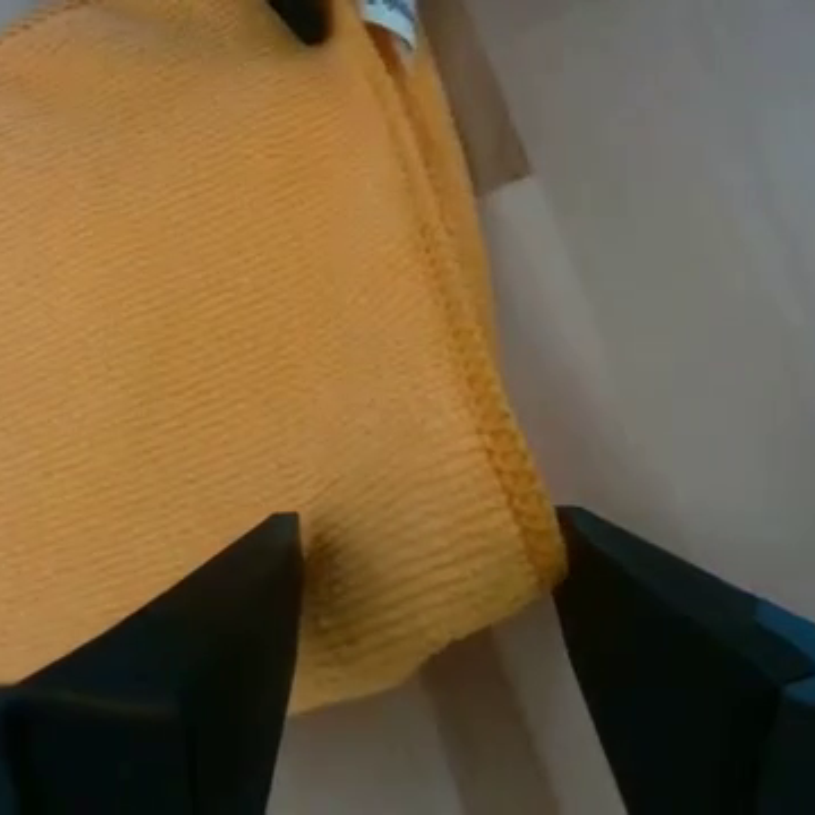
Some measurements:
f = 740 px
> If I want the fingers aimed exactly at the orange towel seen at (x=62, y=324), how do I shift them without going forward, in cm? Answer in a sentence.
The sideways and vertical offset from the gripper's axis to the orange towel is 6.7 cm to the left and 2.3 cm up.
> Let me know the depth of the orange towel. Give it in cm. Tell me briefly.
The orange towel sits 14.3 cm from the camera.
